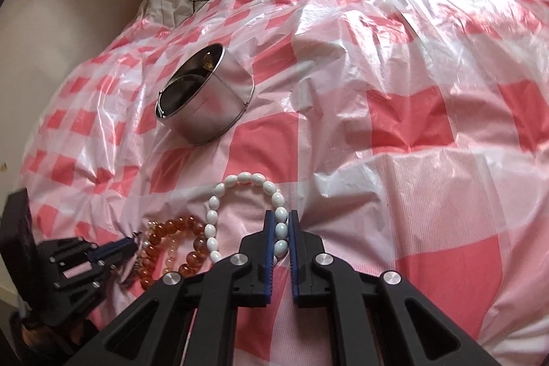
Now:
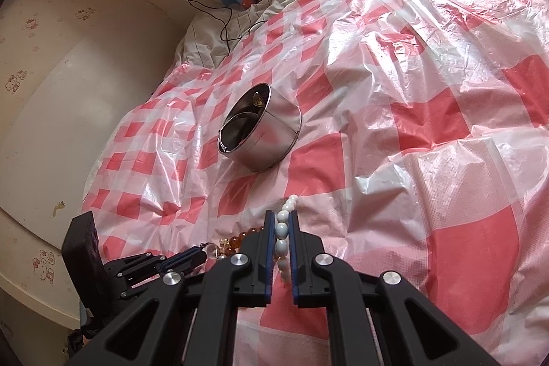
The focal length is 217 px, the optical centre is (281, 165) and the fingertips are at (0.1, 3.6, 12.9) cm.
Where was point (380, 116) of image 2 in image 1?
[353, 102]
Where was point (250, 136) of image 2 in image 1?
[191, 100]
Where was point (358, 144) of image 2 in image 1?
[322, 133]
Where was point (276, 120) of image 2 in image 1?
[223, 87]
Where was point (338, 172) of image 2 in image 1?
[290, 160]
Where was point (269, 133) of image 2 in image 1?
[213, 100]
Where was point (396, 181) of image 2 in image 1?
[364, 186]
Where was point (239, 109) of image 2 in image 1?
[186, 71]
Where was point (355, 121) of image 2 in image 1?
[321, 104]
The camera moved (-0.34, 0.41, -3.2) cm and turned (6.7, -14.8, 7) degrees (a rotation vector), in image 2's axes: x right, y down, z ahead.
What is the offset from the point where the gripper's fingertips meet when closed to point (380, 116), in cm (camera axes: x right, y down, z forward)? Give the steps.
In image 1: (353, 102)
Lens distortion: too large to triangulate
Estimated depth ~ 14.7 cm
Right of the camera ~ 7.4 cm
Down from the camera ~ -3.7 cm
From the fingertips = (right, down, depth) - fingertips = (7.4, -3.7, 14.7) - (0.1, 3.6, 12.9) = (7.3, -7.3, 1.8) cm
Would the fingertips close on that exact spot? no
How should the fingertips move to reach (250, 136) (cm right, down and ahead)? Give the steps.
In image 1: (191, 100)
Lens distortion: small
With the camera's turn undone = (191, 100) rotated by (-6.7, 14.8, -7) degrees = (248, 137)
Shift in x = 248 - 250 = -2 px, too small to triangulate
Estimated depth ~ 20.6 cm
Right of the camera = (x - centre x) * depth / focal length = (250 - 281) * 20.6 / 217 = -2.9 cm
Down from the camera = (y - centre y) * depth / focal length = (136 - 165) * 20.6 / 217 = -2.8 cm
From the fingertips = (right, down, depth) - fingertips = (-2.9, -2.8, 20.6) - (0.1, 3.6, 12.9) = (-3.0, -6.4, 7.7) cm
Would the fingertips close on that exact spot? no
